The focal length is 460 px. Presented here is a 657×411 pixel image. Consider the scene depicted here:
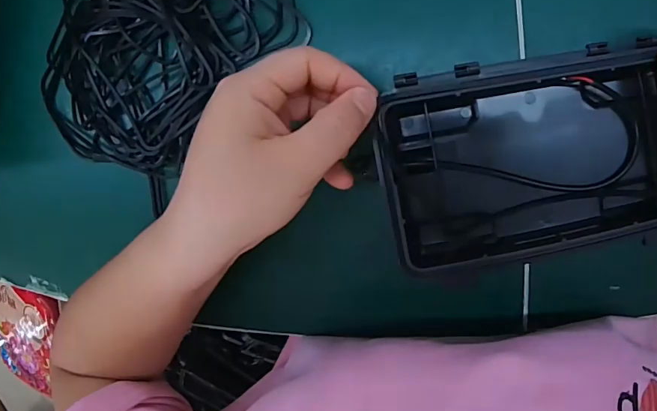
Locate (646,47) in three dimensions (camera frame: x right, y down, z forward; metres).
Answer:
(0.171, -0.082, 0.194)

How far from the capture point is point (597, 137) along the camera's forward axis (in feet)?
0.77

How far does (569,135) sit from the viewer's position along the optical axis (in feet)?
0.78

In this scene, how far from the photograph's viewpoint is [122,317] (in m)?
0.25

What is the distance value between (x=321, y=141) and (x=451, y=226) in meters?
0.10

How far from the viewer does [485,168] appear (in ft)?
0.82

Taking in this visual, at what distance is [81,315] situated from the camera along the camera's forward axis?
265mm

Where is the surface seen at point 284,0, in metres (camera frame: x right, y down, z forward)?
(-0.034, -0.138, 0.292)

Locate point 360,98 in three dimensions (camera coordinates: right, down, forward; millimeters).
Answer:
(15, -50, 213)

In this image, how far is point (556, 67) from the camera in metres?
0.20

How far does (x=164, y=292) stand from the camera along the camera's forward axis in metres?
0.24

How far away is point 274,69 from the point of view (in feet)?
0.67

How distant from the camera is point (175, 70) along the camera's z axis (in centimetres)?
32.6
